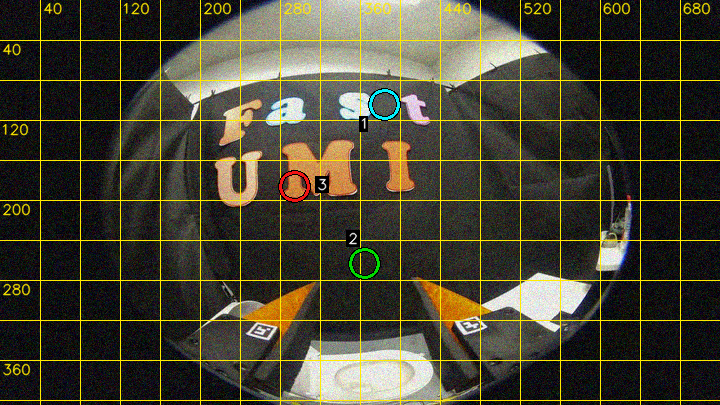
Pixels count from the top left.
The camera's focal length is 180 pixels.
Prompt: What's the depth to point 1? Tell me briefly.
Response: 41.8 inches.

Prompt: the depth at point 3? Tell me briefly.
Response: Roughly 34.2 inches.

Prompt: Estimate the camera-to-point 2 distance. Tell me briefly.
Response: Depth: 37.0 inches.

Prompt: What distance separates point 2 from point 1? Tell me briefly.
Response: The distance is about 45.8 inches.

